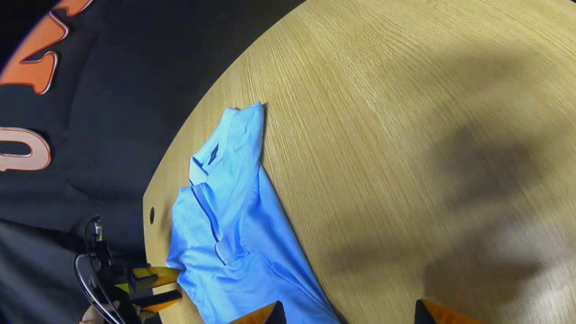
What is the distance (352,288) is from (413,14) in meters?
0.318

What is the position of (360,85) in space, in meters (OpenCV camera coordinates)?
(0.066, -0.087, 0.233)

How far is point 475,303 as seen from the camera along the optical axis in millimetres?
104

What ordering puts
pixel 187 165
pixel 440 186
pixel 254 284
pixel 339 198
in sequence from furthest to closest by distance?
pixel 187 165 → pixel 254 284 → pixel 339 198 → pixel 440 186

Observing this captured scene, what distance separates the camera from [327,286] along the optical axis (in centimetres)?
19.2

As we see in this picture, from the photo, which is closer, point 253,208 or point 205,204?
point 253,208

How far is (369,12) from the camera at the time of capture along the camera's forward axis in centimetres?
26.3

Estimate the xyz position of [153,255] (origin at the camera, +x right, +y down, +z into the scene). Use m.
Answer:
(-0.407, 0.280, 0.622)

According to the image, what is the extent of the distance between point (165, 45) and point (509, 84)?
507 mm

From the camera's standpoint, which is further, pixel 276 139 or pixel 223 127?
pixel 223 127

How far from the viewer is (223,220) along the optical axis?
31.8 centimetres

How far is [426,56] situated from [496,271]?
20.6cm

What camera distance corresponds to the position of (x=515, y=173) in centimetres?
11.3

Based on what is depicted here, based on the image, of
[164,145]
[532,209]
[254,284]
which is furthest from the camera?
[164,145]

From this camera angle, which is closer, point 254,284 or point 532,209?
point 532,209

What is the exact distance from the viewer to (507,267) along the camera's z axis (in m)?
0.099

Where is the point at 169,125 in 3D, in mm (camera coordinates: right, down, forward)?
(-305, -113, 594)

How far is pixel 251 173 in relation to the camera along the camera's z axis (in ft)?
0.970

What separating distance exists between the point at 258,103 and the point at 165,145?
43.8cm

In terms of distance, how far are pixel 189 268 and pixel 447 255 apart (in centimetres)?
40.8

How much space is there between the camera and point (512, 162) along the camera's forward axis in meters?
0.116

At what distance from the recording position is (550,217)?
87 millimetres

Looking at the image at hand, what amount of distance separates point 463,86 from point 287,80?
0.737 feet
